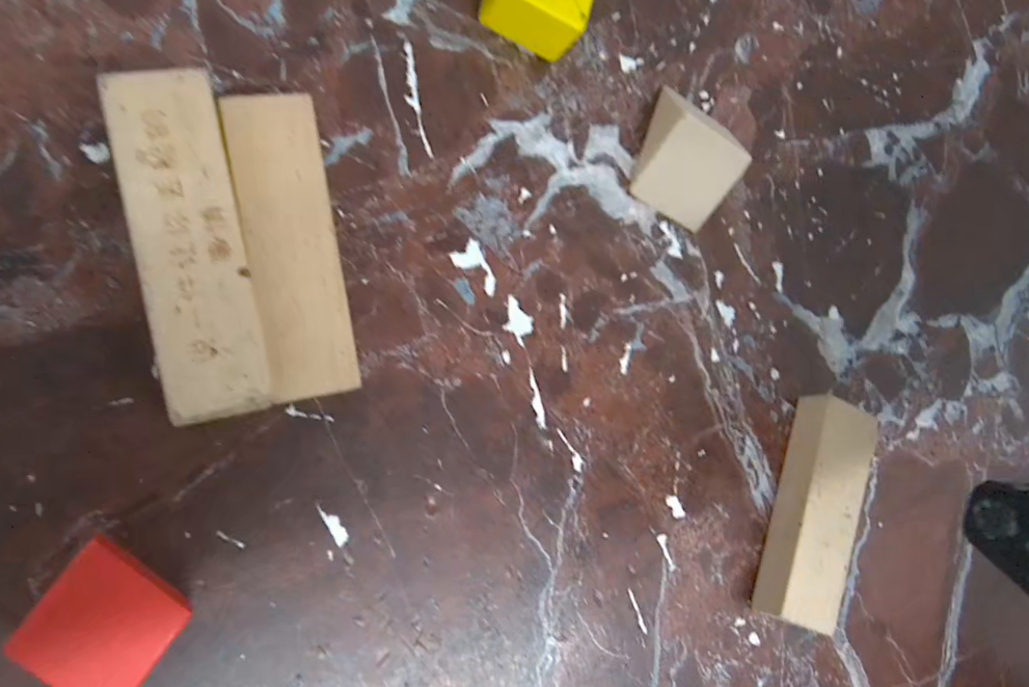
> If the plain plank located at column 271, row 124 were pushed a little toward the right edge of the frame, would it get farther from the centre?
no
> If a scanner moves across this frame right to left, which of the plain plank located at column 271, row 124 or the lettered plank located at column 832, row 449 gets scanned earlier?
the lettered plank
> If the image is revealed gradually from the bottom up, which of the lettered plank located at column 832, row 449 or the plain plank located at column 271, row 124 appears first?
the lettered plank
